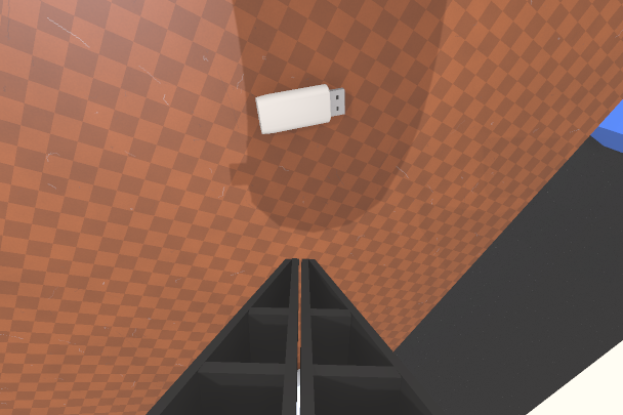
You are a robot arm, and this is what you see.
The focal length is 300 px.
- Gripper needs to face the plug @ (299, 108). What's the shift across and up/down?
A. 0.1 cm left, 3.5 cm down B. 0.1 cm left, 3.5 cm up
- B.
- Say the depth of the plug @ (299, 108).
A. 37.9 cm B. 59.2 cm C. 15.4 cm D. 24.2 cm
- C.
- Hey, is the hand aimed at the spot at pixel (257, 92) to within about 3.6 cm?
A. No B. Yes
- A.
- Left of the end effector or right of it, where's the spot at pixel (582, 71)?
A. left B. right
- B.
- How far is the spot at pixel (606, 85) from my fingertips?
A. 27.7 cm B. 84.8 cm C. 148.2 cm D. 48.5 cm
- A.
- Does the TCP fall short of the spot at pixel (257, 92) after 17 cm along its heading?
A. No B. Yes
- A.
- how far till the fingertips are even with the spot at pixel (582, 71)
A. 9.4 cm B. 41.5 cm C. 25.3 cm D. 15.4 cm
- D.
